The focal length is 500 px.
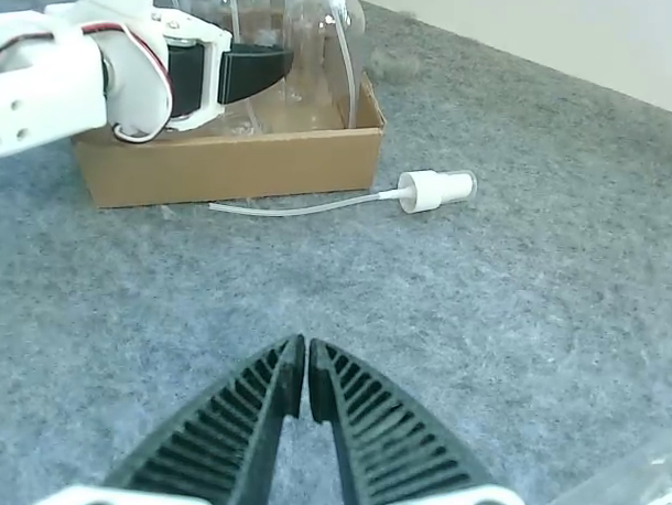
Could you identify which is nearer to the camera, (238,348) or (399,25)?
(238,348)

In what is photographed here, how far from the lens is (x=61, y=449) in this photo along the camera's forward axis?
0.605 feet

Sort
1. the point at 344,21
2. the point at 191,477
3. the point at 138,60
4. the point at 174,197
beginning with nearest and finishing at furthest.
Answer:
the point at 191,477, the point at 138,60, the point at 344,21, the point at 174,197

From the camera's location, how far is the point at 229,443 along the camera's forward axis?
9.2cm

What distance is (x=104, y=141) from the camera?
233 mm

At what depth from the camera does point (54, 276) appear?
0.235m

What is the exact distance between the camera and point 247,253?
25.4 cm

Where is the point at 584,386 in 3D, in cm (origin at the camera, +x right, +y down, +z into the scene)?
(10.9, 5.9, 21.7)

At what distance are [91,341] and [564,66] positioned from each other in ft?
1.287

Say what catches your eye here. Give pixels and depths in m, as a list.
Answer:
- grey table covering [507, 297]: 0.247 m
- brown cardboard box [231, 169]: 0.259 m

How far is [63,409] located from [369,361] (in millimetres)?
123

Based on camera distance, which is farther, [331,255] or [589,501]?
[331,255]

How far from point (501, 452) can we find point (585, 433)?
0.125ft

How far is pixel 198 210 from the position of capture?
27.1 cm

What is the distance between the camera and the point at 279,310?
23.2 cm

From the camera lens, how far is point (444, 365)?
21.9 centimetres

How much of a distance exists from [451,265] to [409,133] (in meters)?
0.116

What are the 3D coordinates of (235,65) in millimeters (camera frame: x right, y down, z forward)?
(-47, -87, 232)
